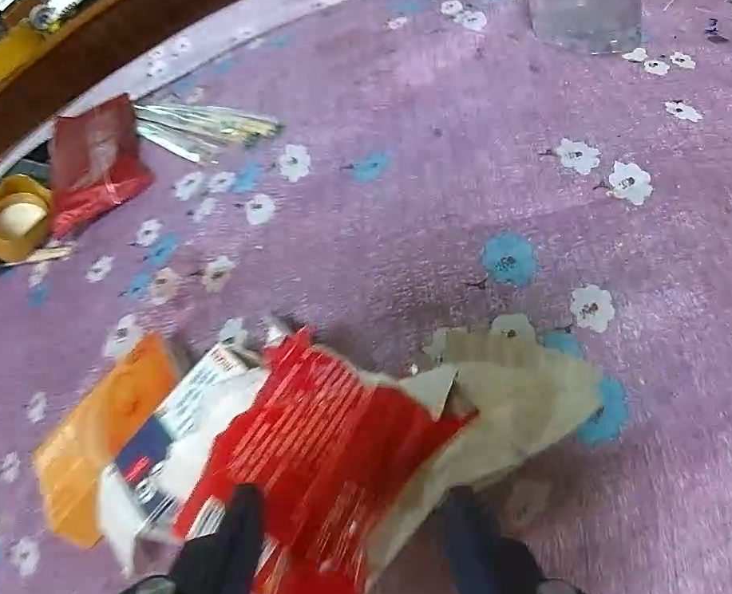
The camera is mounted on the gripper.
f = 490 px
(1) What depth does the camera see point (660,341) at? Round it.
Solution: 17 cm
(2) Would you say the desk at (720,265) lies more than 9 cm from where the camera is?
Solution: Yes
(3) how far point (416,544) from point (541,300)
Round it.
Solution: 11 cm
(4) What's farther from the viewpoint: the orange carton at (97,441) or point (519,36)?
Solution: Point (519,36)
